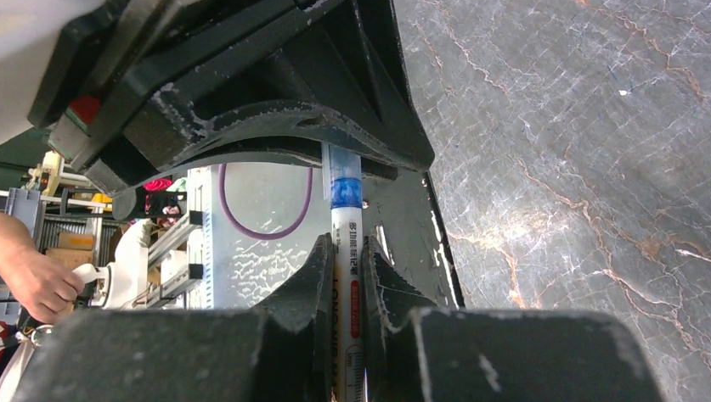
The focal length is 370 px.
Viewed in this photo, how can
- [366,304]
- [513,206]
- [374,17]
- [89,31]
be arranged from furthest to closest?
[513,206] > [374,17] > [366,304] > [89,31]

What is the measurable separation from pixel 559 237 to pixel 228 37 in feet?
0.855

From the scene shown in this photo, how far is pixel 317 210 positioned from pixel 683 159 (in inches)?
13.73

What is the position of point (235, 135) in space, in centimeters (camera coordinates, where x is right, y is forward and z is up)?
(-3.0, 9.1, 1.6)

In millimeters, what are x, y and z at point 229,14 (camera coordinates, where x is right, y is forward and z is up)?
(-29, 84, 43)

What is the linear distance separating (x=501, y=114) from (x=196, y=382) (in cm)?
32.4

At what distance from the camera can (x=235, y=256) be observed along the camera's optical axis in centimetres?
60.0

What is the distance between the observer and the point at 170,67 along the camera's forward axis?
73 millimetres

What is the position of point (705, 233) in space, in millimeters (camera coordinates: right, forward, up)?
(201, 210, -19)

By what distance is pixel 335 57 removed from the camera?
122 millimetres

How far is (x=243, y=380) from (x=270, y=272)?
0.498 m

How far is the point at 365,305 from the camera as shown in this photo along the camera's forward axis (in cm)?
10.8

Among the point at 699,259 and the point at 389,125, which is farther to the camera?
the point at 699,259

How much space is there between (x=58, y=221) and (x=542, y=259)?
12.983 feet

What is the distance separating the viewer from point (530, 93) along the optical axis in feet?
0.972

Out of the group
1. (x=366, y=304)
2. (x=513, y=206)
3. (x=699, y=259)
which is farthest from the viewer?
(x=513, y=206)

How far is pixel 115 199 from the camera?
2.139 meters

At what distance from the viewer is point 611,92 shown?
0.255 meters

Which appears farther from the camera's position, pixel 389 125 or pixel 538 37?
pixel 538 37

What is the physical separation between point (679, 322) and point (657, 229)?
0.055 metres

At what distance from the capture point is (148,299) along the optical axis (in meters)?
0.797

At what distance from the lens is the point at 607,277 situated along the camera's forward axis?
239 millimetres

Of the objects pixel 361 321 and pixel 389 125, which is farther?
pixel 389 125
